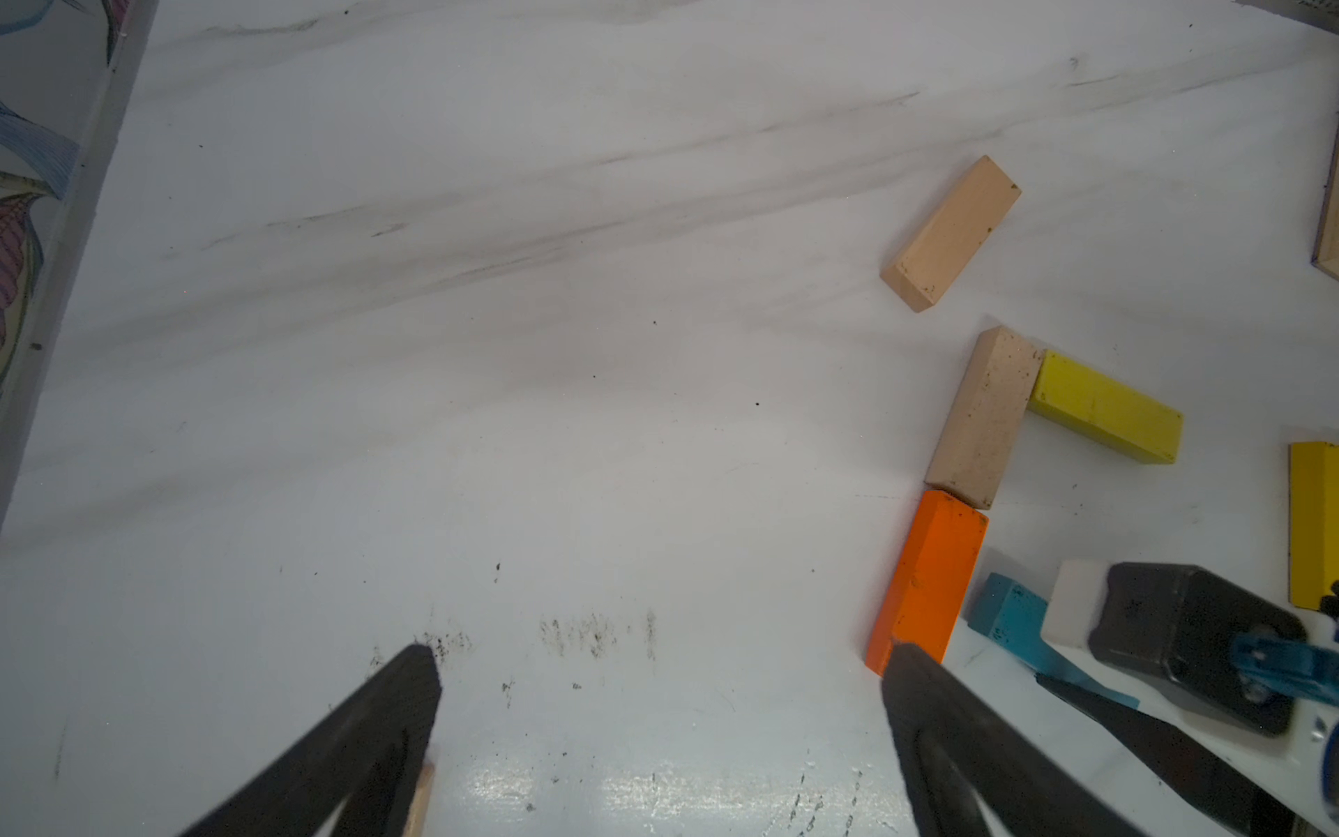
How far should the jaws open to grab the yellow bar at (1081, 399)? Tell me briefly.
About 32 millimetres.
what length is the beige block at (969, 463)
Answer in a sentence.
I'd put the beige block at (969, 463) at 89 millimetres.
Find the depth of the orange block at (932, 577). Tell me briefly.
Somewhere near 226 millimetres.
